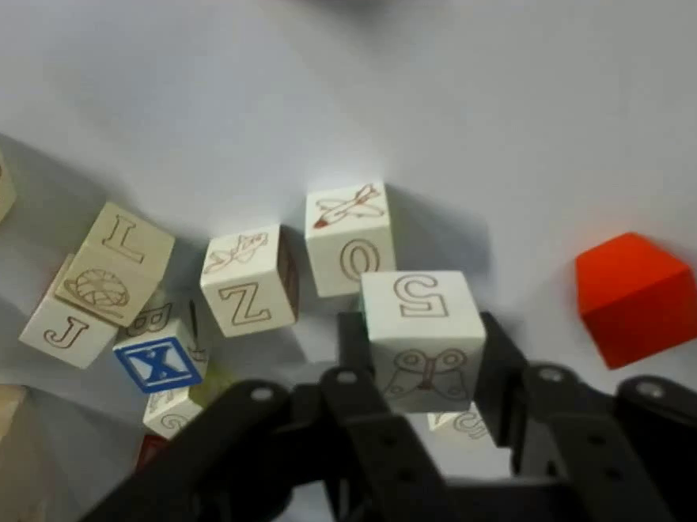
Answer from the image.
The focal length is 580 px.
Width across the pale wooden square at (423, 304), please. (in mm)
30 millimeters
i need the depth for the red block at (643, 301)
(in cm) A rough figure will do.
22 centimeters
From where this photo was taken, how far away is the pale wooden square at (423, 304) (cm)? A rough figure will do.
16 centimeters
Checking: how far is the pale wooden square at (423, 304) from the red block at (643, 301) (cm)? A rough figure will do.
11 centimeters
